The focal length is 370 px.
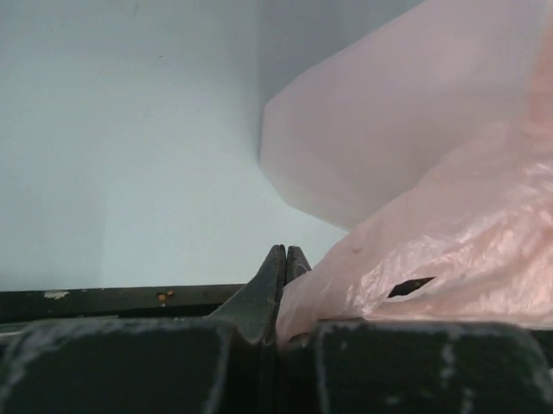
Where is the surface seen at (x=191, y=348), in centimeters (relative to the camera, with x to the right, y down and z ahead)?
(-0.7, 1.2, 3.2)

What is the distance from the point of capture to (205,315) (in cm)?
39.6

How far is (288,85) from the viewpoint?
37.7 centimetres

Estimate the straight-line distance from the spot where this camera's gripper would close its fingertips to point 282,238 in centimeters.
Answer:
28.0

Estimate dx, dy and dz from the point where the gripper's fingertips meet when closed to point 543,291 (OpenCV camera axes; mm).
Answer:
(108, 18, 2)

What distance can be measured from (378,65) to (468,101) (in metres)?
0.078

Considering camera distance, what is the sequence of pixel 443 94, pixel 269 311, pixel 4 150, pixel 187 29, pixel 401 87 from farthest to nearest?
pixel 187 29
pixel 4 150
pixel 401 87
pixel 443 94
pixel 269 311

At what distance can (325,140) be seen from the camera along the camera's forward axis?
0.923 feet

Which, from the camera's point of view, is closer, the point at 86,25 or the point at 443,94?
the point at 443,94

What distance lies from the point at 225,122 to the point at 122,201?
126 millimetres

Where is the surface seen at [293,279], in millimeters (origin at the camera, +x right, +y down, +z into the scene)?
(5, 20, 102)

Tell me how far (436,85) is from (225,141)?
0.773 ft

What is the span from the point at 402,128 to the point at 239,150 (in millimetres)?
211

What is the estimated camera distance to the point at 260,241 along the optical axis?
0.415 metres

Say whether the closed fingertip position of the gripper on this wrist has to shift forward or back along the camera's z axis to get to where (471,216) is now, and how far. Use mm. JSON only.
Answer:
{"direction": "back", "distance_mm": 43}

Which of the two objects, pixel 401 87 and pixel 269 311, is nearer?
pixel 269 311

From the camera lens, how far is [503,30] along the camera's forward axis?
159 mm

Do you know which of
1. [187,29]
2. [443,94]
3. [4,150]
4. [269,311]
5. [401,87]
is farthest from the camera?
[187,29]

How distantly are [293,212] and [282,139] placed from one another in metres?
0.111

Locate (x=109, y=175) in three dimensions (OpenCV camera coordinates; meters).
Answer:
(-0.148, -0.028, 0.334)

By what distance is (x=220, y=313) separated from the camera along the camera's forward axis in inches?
3.29

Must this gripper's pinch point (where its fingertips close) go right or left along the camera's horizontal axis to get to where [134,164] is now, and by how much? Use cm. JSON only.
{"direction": "left", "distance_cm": 13.3}

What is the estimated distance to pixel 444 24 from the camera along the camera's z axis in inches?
7.46

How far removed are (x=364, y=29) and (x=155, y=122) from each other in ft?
0.913

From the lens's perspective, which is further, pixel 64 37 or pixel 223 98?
pixel 223 98

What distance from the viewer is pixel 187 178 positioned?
14.45 inches

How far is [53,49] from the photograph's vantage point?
0.991 ft
